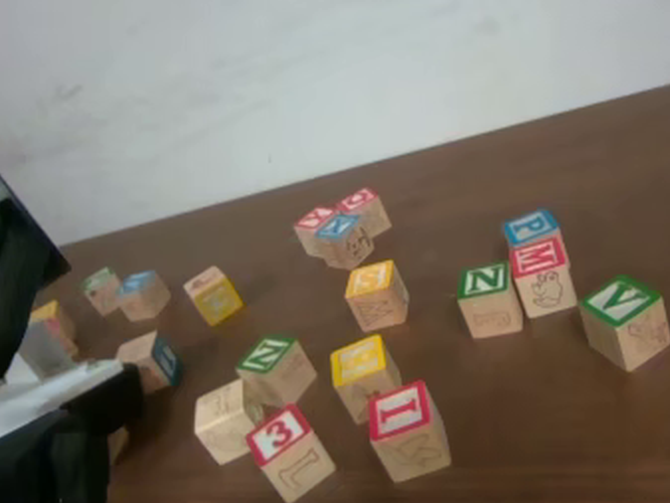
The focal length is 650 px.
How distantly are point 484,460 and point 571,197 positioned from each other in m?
0.230

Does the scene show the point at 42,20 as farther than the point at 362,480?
Yes

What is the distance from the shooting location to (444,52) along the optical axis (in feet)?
1.901

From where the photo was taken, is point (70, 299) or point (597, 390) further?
point (70, 299)

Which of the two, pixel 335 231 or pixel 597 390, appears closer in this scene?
pixel 597 390

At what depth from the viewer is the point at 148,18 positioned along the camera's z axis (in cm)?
64.5

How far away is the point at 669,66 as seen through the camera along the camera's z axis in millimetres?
530

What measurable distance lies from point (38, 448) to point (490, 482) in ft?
0.815

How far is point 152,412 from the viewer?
1.496 ft

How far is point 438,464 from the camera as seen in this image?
30.9 centimetres

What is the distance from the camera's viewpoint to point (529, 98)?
0.583 meters

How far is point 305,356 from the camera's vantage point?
15.84 inches

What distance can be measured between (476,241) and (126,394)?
0.257m

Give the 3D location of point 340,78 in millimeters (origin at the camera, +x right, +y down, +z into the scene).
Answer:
(7, -169, 625)

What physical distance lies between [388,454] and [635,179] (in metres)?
0.273

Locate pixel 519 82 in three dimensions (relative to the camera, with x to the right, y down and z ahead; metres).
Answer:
(0.172, -0.157, 0.576)

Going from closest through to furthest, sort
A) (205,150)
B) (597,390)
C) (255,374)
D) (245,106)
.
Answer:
(597,390), (255,374), (245,106), (205,150)

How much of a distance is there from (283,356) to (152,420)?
118 millimetres

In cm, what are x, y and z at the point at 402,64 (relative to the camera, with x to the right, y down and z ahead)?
(6.5, -17.7, 59.9)

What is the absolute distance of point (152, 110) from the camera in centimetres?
70.7

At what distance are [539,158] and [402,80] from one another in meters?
0.159

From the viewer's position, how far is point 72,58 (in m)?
0.699

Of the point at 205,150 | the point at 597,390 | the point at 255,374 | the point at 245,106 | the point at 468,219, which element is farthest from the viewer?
the point at 205,150
